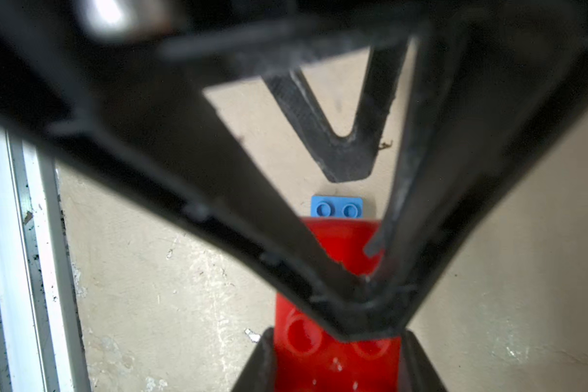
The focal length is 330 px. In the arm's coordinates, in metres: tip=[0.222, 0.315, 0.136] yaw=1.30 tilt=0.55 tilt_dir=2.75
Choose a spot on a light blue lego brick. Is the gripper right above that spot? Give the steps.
Light blue lego brick: at (328, 206)
Going straight down, the gripper lands at: (339, 357)
Gap right in the picture ≈ 0.002 m
Gap up in the picture ≈ 0.039 m
Picture right, in the arm's axes = (cos(yaw), sin(yaw)) = (cos(1.30), sin(1.30)) = (0.267, 0.964)
Picture up, in the arm's axes = (-sin(yaw), cos(yaw)) = (-0.964, 0.267)
Move = gap right * picture right + gap up * picture up = 0.002 * (0.267, 0.964) + 0.039 * (-0.964, 0.267) = (-0.037, 0.012) m
Target = tip + move = (0.222, 0.315) + (-0.037, 0.012) = (0.185, 0.327) m
Distance to move = sqrt((-0.037)^2 + 0.012^2) = 0.039 m
Lined up (within 0.02 m)? 0.039 >= 0.02, so no
